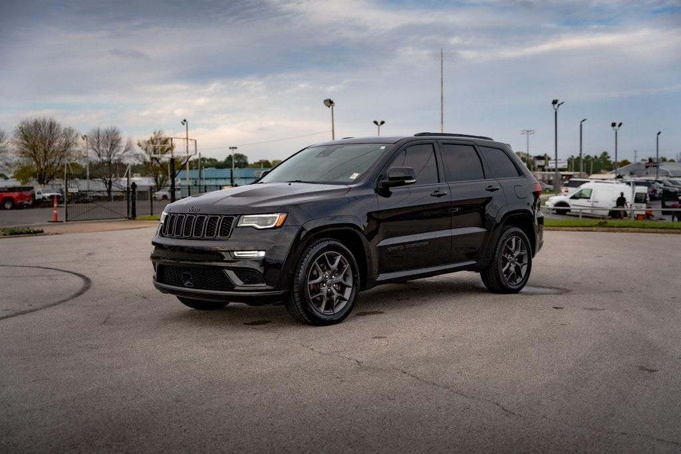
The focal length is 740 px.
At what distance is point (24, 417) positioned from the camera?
4449 millimetres

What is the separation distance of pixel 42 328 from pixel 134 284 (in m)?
3.22

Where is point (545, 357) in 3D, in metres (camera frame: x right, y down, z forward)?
(1.63, 1.04, 5.88)

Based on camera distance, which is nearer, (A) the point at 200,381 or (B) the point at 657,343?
(A) the point at 200,381

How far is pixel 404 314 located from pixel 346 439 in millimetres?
3822

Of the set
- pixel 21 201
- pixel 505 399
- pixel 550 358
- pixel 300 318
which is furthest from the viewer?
pixel 21 201

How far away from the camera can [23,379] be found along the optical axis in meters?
5.28

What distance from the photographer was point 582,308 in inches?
322

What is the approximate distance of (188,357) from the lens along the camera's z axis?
232 inches

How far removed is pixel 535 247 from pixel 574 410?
539 cm

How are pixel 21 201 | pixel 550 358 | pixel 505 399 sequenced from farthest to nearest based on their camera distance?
pixel 21 201 → pixel 550 358 → pixel 505 399

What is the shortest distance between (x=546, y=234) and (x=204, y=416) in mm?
18326

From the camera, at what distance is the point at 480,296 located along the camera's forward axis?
9.06m

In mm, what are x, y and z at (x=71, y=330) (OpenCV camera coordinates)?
(-2576, 994, 7074)

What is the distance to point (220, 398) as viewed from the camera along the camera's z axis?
4785 mm

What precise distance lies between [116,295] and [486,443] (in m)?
6.50

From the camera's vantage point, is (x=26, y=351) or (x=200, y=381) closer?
(x=200, y=381)

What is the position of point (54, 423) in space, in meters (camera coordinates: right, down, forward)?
(-1.67, 1.15, 4.32)

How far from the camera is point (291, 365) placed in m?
5.61

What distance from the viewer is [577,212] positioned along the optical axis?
3631 cm

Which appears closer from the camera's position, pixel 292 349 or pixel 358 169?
pixel 292 349

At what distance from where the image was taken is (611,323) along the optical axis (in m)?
7.34

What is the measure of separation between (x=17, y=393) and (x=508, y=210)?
615 centimetres
